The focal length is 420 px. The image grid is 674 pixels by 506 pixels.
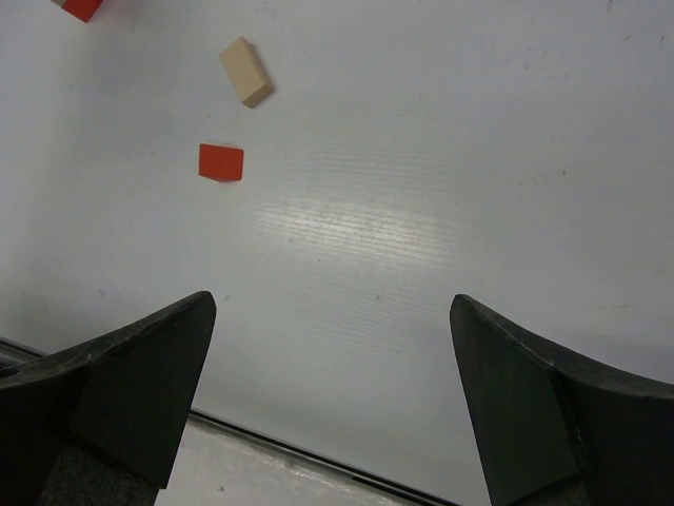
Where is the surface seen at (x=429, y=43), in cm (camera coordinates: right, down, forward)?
(6.5, -16.4, 32.6)

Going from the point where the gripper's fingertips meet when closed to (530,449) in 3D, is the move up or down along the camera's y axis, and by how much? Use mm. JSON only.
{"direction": "down", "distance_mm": 22}

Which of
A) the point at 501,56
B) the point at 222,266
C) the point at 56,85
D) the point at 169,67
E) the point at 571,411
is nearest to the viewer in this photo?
the point at 571,411

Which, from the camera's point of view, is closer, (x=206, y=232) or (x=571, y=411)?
(x=571, y=411)

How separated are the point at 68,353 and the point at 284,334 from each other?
27.0 centimetres

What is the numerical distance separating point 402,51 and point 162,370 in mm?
311

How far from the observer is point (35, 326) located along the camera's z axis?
1.560ft

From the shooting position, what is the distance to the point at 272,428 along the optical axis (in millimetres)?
355

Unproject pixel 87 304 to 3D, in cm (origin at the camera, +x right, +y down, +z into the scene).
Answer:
(-28.2, 5.9, 44.6)

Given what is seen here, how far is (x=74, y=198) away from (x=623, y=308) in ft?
1.765

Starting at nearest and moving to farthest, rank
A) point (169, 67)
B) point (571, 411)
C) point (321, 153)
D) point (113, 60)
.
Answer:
1. point (571, 411)
2. point (321, 153)
3. point (169, 67)
4. point (113, 60)

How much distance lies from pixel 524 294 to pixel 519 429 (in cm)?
21.7

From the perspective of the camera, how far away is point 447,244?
310mm

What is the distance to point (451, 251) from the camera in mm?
309

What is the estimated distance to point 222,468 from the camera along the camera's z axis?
14.35 inches

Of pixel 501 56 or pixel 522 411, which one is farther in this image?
pixel 501 56

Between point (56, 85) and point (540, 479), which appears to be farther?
point (56, 85)

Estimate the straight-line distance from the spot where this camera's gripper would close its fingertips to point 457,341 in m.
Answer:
0.046

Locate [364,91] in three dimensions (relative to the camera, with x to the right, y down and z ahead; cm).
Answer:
(1.5, -13.2, 34.3)

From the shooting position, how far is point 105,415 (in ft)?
0.277

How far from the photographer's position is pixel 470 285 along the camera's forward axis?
0.303 m

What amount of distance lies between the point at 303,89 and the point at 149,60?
0.645 feet

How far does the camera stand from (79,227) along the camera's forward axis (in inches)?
18.04

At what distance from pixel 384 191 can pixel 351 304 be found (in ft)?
0.310

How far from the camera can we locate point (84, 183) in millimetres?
460

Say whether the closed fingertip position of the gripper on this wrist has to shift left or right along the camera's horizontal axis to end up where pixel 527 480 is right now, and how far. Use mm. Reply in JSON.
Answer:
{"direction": "right", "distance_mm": 44}

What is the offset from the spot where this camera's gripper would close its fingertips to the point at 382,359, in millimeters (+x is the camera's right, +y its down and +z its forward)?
(34, 67, 174)
